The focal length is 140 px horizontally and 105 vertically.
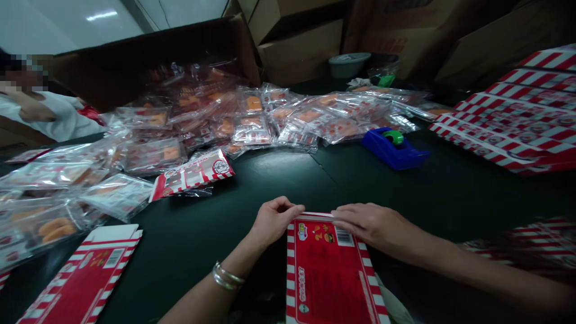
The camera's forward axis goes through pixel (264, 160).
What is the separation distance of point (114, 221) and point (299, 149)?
1.965ft

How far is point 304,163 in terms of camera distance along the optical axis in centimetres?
42.8

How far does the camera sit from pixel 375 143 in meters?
0.396

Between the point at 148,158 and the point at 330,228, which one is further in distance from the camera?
the point at 148,158

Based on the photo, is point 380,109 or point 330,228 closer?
point 330,228

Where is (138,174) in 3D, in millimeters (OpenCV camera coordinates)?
(-454, 66, 513)

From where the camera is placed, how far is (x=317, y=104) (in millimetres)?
546

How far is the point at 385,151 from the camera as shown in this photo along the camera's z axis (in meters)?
0.374

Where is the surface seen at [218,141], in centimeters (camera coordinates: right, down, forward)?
(-18.9, -10.8, 58.3)

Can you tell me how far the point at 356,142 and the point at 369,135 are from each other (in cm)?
5.0

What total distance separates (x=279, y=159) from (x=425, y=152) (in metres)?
0.347

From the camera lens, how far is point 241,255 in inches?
8.28

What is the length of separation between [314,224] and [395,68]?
0.944 m

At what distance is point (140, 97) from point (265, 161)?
735mm

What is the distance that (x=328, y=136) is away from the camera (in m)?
0.449

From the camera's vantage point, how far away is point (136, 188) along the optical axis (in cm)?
45.3

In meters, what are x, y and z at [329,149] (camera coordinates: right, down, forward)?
(0.209, -0.050, 0.456)

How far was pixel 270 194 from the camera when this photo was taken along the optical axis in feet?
1.249

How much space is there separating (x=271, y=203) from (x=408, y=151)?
35.9 centimetres

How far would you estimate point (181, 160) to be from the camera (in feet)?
1.694
